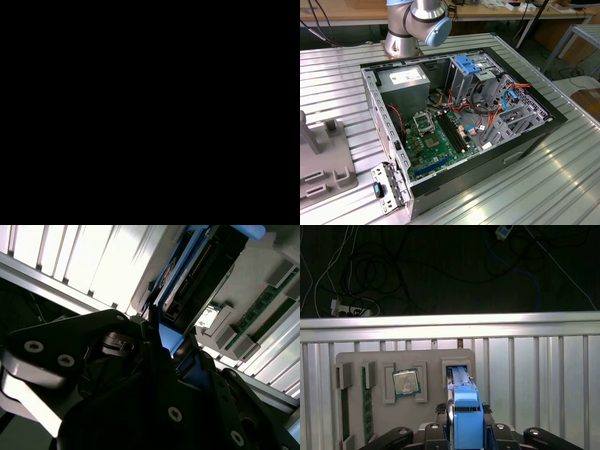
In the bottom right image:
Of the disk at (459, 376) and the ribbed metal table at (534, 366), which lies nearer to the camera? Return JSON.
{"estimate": "disk"}

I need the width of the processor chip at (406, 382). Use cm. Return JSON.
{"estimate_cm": 3.6}

